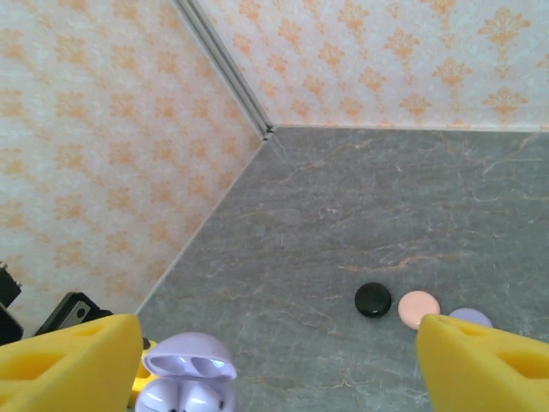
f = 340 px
[request] Compared with panning right, does panning the camera left carry more or less chance of the black disc blocking the middle of the view?
[reply] Less.
[request] Suppose two grippers wait at opposite side edges of the image. Which one, left or right, has the longer reach to the black disc?
[reply] Left.
